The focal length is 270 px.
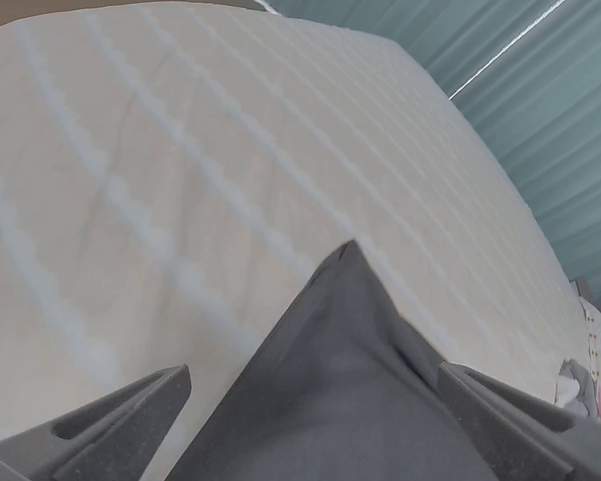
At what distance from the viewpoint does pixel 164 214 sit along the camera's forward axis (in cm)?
18.4

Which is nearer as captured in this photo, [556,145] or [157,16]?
[157,16]

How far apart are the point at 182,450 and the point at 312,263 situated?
0.17m

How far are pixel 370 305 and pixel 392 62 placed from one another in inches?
31.26

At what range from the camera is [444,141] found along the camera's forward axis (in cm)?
57.8

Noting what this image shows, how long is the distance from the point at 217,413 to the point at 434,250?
0.32m

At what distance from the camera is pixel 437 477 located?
0.19 meters

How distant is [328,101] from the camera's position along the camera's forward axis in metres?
0.37

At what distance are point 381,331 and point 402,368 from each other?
41 mm

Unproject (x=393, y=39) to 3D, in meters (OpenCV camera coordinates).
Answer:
(0.467, -1.031, 1.139)

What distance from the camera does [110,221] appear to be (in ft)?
0.53

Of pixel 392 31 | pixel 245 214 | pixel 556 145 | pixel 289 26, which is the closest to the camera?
pixel 245 214

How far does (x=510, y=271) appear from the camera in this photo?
1.539 ft

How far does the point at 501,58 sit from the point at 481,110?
270 mm

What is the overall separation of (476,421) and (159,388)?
0.10 m

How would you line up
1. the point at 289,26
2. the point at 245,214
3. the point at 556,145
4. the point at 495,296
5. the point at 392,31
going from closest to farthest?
the point at 245,214 → the point at 495,296 → the point at 289,26 → the point at 556,145 → the point at 392,31

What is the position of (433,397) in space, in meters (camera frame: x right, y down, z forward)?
(0.125, 0.149, 0.216)

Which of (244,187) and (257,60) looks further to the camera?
(257,60)

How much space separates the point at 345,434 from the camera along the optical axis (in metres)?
0.17

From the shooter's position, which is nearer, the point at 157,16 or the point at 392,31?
the point at 157,16

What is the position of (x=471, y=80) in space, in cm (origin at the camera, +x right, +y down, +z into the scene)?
(80.6, -76.9, 102.4)

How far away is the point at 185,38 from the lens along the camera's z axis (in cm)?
28.1

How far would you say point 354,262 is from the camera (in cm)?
22.6
